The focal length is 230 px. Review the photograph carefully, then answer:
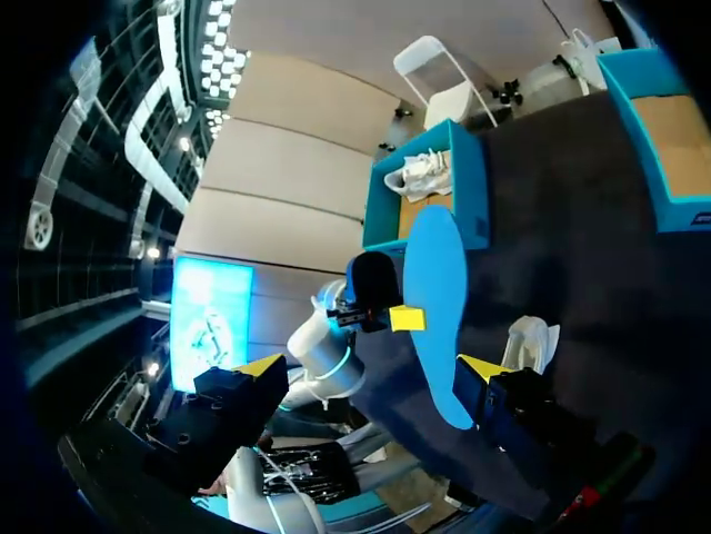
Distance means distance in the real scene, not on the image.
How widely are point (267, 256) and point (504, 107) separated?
7.222ft

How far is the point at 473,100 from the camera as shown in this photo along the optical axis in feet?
3.407

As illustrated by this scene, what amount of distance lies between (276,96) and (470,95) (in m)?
1.806

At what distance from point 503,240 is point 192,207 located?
84.43 inches

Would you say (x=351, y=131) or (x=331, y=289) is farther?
(x=351, y=131)

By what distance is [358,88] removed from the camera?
1.893 metres

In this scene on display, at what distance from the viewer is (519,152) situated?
16.69 inches

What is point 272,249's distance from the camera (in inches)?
71.65

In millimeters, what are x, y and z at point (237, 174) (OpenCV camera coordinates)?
(-1238, -915, 1759)

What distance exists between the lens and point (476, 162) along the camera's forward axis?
1.595 ft

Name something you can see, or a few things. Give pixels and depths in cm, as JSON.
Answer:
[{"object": "shoe", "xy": [532, 339], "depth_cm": 30.2}, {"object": "insole", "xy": [439, 302], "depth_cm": 21.1}]

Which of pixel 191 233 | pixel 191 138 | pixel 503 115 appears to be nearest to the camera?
pixel 503 115

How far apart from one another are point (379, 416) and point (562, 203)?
0.877 metres

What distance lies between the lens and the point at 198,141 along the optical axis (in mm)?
3864

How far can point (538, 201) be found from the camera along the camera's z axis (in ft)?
1.279

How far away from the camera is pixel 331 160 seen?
2256 millimetres

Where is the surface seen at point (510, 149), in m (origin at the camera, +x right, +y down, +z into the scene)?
(0.344, -0.306, 0.445)

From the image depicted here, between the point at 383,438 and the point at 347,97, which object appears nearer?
the point at 383,438
